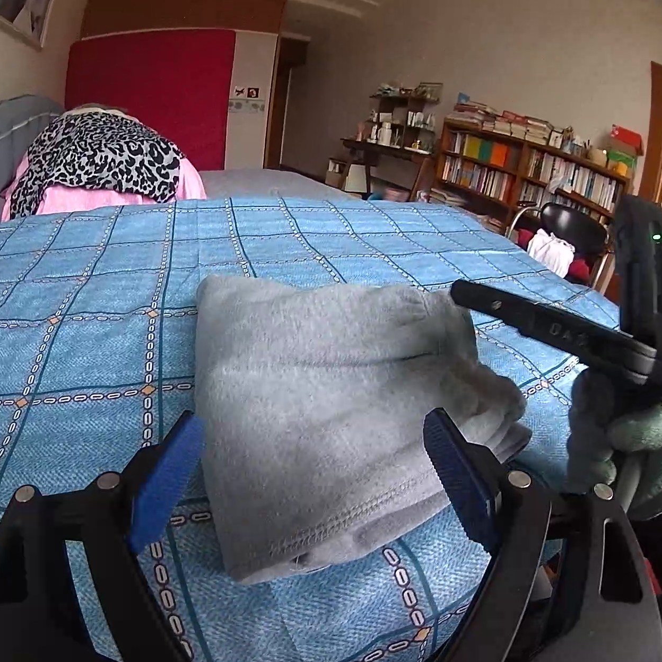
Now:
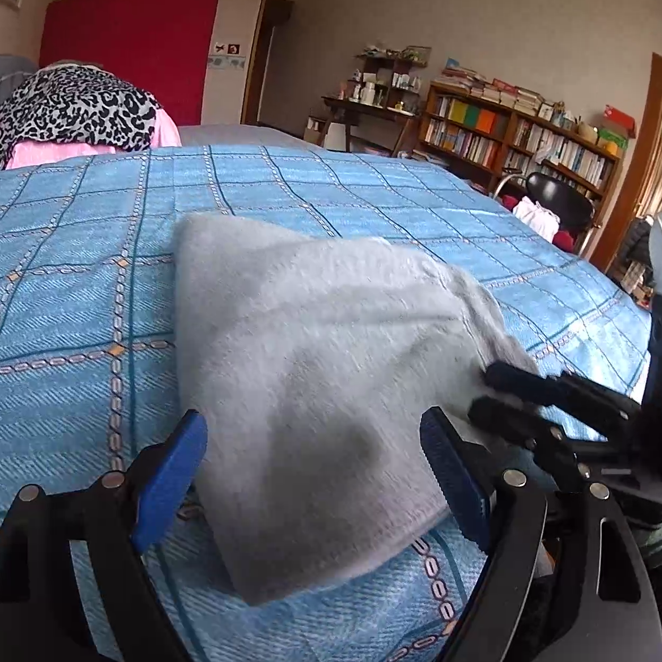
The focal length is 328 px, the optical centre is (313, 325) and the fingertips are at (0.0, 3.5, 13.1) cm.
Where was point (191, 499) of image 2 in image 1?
[203, 508]
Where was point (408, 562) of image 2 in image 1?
[379, 570]
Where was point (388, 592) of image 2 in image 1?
[358, 593]
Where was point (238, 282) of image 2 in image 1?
[249, 339]
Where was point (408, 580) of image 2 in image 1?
[377, 586]
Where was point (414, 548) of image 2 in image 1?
[385, 558]
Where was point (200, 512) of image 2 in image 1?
[209, 516]
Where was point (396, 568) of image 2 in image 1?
[367, 574]
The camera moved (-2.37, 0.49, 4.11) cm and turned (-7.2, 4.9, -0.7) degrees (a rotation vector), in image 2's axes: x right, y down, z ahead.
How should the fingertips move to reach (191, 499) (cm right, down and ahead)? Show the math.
Match in image 1: (203, 508)
Lens distortion: too large to triangulate
Depth ≈ 13.6 cm
Right of the camera ≈ -6.0 cm
Down from the camera ≈ 8.6 cm
From the fingertips = (right, down, depth) - fingertips = (-6.0, 8.6, 13.6) - (0.0, 3.5, 13.1) = (-6.0, 5.1, 0.5) cm
Would the fingertips close on that exact spot? no
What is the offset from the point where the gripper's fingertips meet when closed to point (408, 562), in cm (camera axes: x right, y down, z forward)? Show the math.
Match in image 1: (379, 570)
Lens distortion: too large to triangulate
Depth ≈ 12.5 cm
Right of the camera ≈ 4.7 cm
Down from the camera ≈ 11.7 cm
From the fingertips = (right, down, depth) - fingertips = (4.7, 11.7, 12.5) - (0.0, 3.5, 13.1) = (4.7, 8.2, -0.6) cm
Would the fingertips close on that exact spot? no
